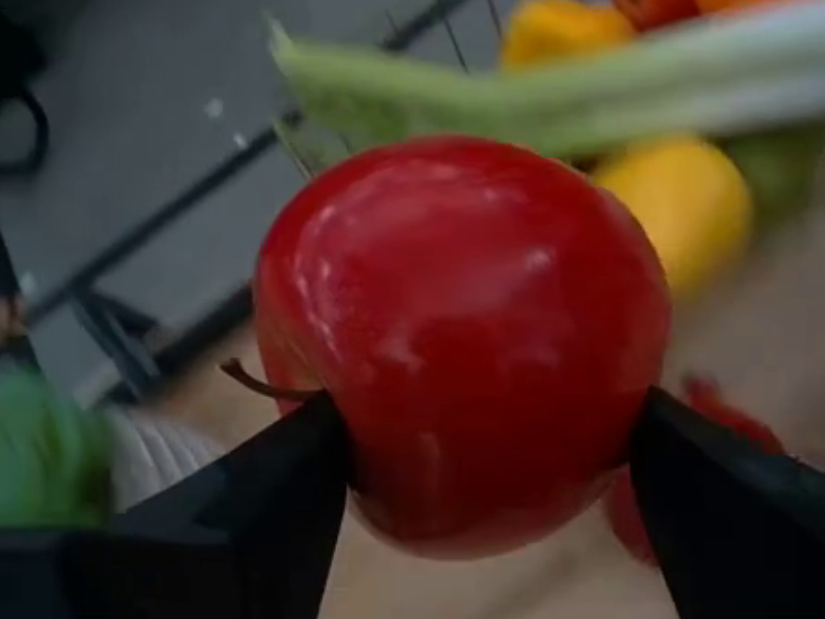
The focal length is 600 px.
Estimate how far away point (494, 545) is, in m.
0.098
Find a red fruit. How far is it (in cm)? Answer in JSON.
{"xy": [460, 291], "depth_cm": 8.5}
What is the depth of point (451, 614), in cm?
31.8
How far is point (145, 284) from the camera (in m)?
1.486
